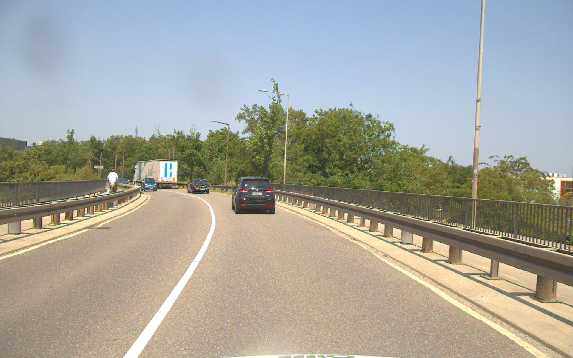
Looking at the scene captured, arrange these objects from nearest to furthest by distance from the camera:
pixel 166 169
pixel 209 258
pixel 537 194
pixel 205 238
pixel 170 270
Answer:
pixel 170 270 < pixel 209 258 < pixel 205 238 < pixel 537 194 < pixel 166 169

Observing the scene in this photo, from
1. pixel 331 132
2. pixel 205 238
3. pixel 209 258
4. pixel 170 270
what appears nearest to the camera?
pixel 170 270

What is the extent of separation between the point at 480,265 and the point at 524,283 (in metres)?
1.40

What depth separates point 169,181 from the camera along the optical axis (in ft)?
219

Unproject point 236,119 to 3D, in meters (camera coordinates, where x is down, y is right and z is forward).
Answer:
(-6.17, -6.21, 55.08)

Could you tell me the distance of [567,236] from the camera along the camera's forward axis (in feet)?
31.8

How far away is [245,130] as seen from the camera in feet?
182

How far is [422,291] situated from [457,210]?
28.6ft

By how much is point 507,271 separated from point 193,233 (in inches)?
339

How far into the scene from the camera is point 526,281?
699 cm

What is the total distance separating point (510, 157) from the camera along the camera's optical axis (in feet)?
168

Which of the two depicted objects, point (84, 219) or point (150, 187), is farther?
point (150, 187)

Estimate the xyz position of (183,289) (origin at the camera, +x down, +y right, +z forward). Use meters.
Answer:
(1.50, -1.49, 6.68)

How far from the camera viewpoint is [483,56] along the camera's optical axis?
46.6 ft

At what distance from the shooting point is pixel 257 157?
48932mm

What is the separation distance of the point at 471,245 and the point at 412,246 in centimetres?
333

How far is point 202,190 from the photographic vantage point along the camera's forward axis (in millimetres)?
47317

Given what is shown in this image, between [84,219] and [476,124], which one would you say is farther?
[84,219]

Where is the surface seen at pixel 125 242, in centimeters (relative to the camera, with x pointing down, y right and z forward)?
(152, -397, 1154)

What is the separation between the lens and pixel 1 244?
10113mm

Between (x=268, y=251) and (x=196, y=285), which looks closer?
(x=196, y=285)

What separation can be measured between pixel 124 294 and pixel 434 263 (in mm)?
5214

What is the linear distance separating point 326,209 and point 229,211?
471 centimetres
